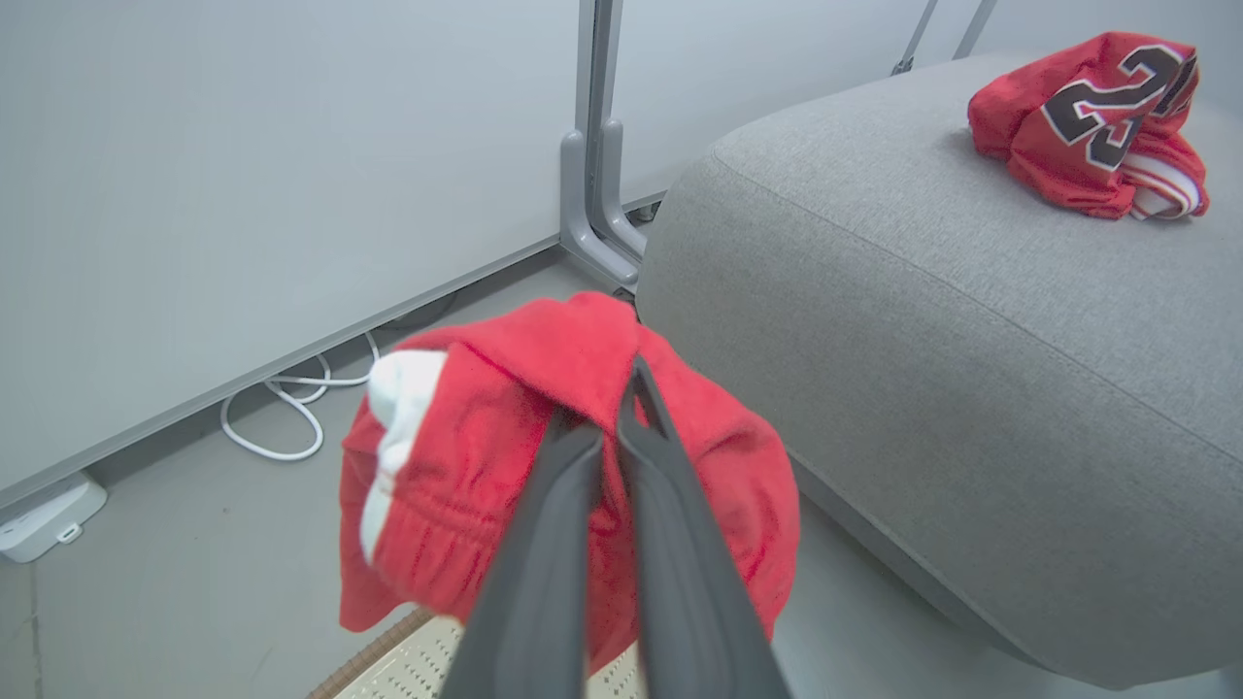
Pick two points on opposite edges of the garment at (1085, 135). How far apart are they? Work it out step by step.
Actual size ≈ 12.4 cm
Edge pixels: (1079, 45), (1092, 214)
Apparent size = √((1092 − 1079)² + (214 − 45)²) = 169 px
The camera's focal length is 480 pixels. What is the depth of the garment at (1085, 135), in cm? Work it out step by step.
Distance = focal length × actual size / apparent size = 480 × 12.4 / 169 = 35.2 cm
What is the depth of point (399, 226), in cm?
56.2
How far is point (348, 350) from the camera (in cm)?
66.1
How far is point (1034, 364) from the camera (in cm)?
29.7
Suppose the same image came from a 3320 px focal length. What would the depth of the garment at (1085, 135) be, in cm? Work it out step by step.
Distance = focal length × actual size / apparent size = 3320 × 12.4 / 169 = 243.6 cm
